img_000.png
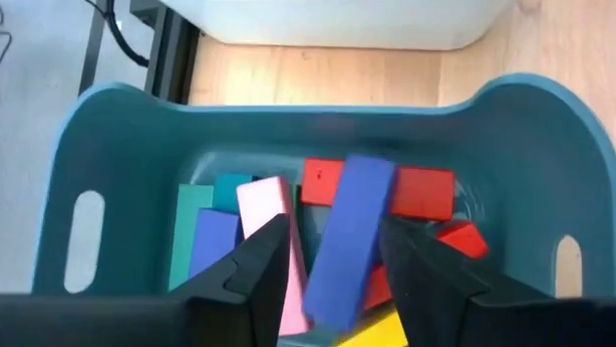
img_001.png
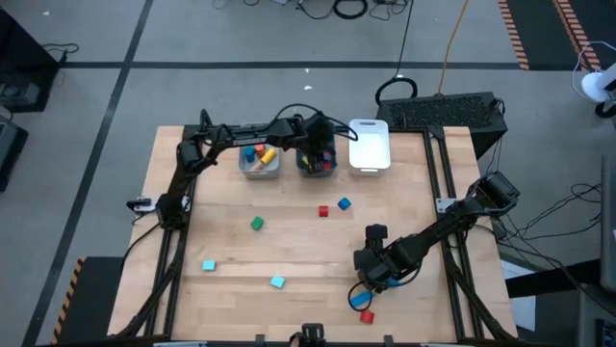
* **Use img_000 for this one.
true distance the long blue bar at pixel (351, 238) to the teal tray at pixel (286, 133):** 6.1 centimetres
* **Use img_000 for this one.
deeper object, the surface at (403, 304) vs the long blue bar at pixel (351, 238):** the long blue bar at pixel (351, 238)
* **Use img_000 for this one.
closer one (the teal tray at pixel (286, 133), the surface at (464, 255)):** the surface at (464, 255)
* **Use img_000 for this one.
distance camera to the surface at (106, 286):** 15.8 centimetres
